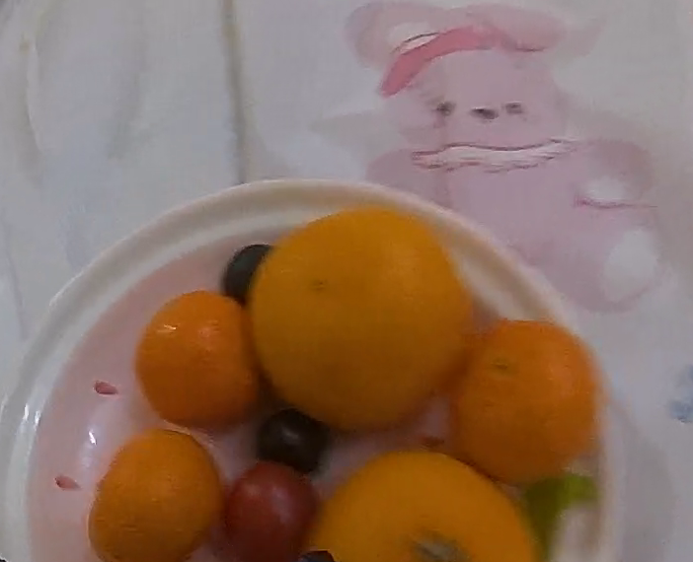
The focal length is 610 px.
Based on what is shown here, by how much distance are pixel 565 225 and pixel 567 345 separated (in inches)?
2.51

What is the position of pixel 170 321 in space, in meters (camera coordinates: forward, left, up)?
(0.175, 0.052, -0.012)

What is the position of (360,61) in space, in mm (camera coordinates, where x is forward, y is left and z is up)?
(248, -11, 93)

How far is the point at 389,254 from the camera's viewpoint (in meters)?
0.162

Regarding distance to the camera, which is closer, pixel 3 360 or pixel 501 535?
pixel 501 535

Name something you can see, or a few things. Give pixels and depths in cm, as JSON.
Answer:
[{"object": "dark grape", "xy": [288, 437], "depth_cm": 17.2}]

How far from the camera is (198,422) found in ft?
0.577

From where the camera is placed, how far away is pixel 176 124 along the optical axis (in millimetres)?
241

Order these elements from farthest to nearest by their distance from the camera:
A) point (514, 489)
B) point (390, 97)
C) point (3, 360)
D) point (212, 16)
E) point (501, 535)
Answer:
point (212, 16) → point (390, 97) → point (3, 360) → point (514, 489) → point (501, 535)

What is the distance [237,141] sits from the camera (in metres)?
0.234

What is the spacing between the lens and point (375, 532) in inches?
5.10

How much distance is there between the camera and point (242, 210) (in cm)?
20.7

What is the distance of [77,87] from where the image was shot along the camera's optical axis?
261mm

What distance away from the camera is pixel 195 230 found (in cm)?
20.6

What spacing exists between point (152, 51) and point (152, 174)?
2.86 inches

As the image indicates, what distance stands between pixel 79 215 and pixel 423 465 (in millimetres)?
168

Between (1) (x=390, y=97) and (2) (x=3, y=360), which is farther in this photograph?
(1) (x=390, y=97)

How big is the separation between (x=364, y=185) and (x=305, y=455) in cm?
8.9
